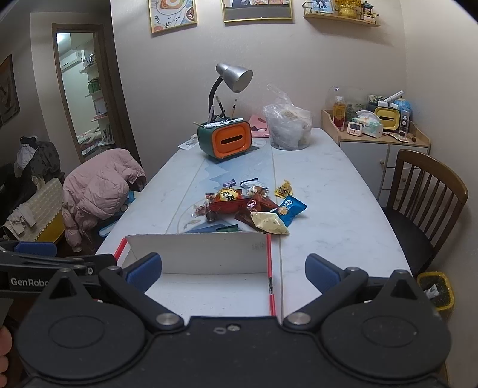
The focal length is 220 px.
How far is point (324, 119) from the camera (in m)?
1.123
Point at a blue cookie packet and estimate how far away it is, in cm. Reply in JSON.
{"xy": [291, 206], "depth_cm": 54.3}
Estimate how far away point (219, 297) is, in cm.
39.3
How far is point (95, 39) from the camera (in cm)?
181.9
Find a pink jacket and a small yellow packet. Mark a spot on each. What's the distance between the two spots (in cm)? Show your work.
Pink jacket: at (95, 189), depth ≈ 104.3 cm
Small yellow packet: at (268, 221), depth ≈ 49.2 cm
Gap across the image ≈ 84.5 cm
Depth gap = 104.3 - 49.2 = 55.1 cm
Straight-line distance = √(gap across the image² + depth gap²) = √(84.5² + 55.1²) = 100.9 cm
